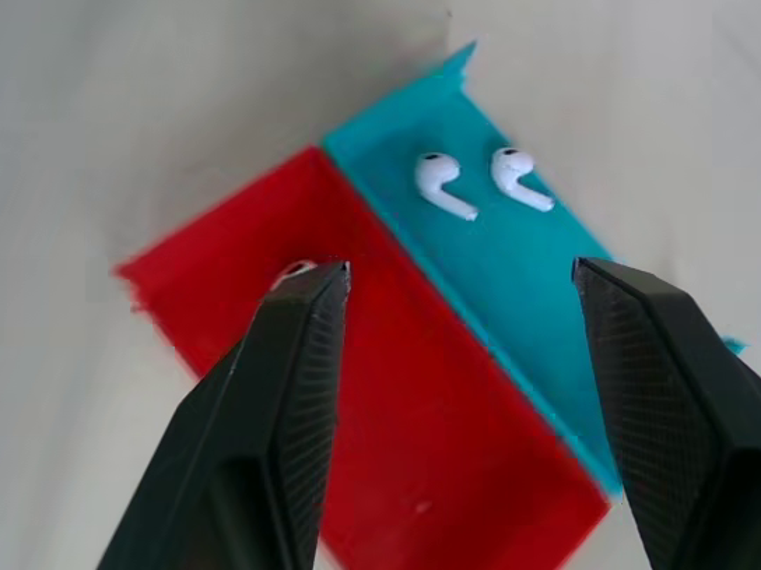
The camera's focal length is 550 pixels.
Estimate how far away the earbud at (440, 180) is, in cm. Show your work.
True size ≈ 2.9 cm
Endpoints: (429, 153), (454, 214)
Size in pixels = √((454 - 429)² + (214 - 153)²) = 66 px
Depth = focal length · true size / size in pixels = 550 · 2.9 / 66 = 24.2 cm
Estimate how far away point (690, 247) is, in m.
0.277
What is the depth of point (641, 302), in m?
0.075
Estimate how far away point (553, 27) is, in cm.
30.7
